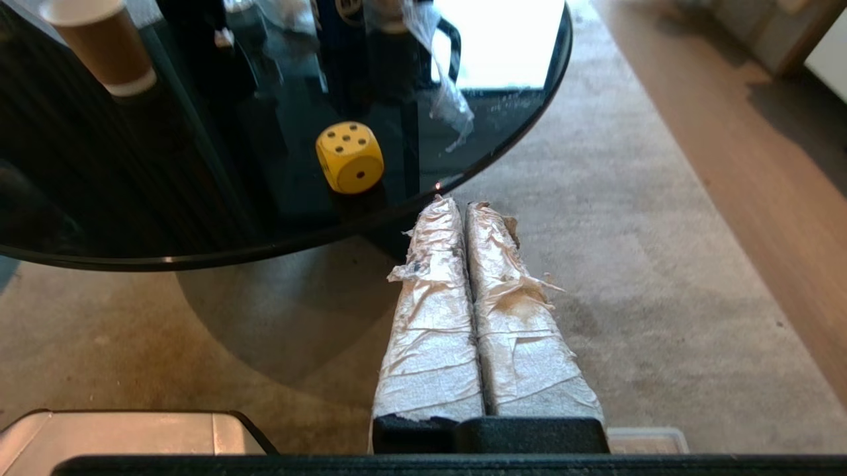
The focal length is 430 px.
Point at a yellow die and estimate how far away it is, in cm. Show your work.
Position in the image: (345, 144)
Endpoints: (339, 123), (362, 192)
Span in the image = sqrt((362 - 339)**2 + (192 - 123)**2) = 73 px
Real span ~ 6.8 cm
Distance = focal length * real span / span in the image = 430 * 6.8 / 73 = 40.1 cm
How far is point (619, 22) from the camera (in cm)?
146.4
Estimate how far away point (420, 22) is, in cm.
50.7
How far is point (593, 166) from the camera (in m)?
1.050
